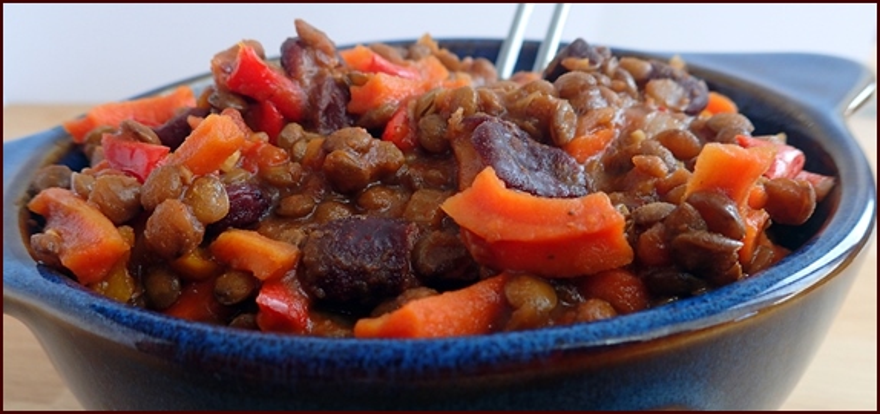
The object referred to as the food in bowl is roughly 11.5 centimeters long.
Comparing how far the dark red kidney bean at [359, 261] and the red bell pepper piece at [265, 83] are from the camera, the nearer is the dark red kidney bean.
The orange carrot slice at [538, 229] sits 17.6 centimeters from the camera.
